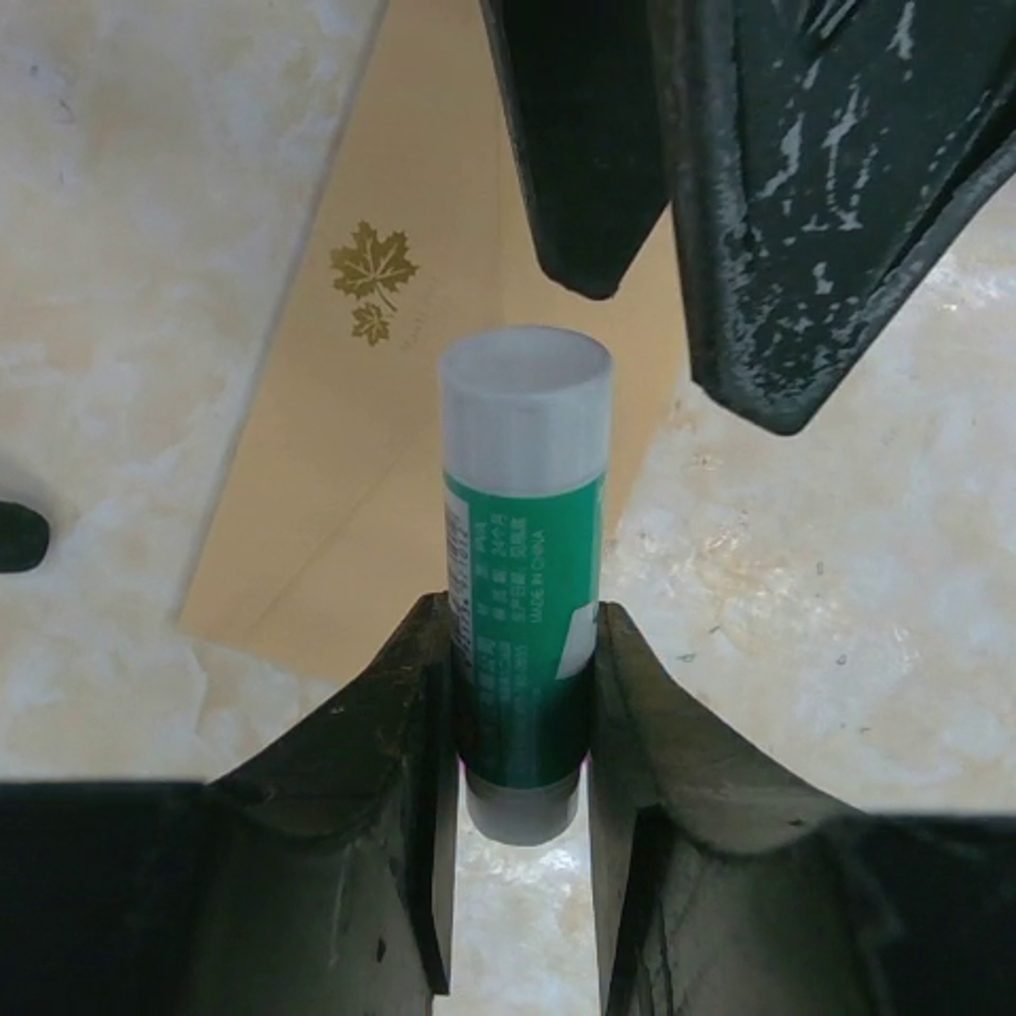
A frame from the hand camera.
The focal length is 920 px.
How far should the jaws open to grab the glue stick? Use cm. Digits only.
Answer:
2
Pick the farther one: the glue stick or the brown envelope.
Answer:
brown envelope
